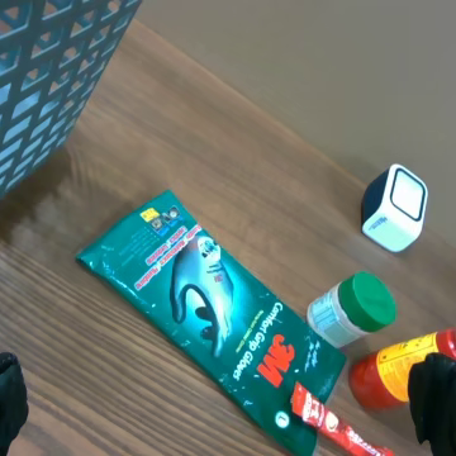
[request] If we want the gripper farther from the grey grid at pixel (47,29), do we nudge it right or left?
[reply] right
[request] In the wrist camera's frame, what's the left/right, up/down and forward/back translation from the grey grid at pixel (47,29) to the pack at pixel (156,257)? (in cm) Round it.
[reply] 3cm to the right, 14cm down, 18cm forward
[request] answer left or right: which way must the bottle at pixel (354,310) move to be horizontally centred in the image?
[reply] left
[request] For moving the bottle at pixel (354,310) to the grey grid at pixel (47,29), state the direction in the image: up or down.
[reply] up
